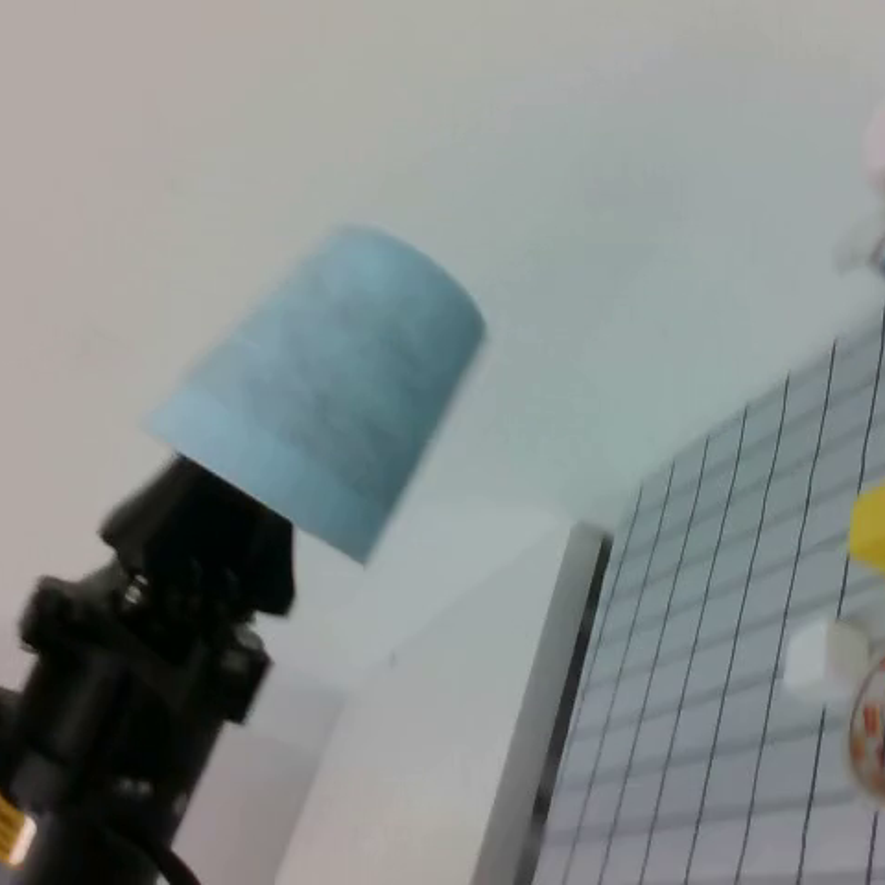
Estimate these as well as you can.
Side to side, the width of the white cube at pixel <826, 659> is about 4.1 cm.
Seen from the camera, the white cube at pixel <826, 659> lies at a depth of 51.6 cm.
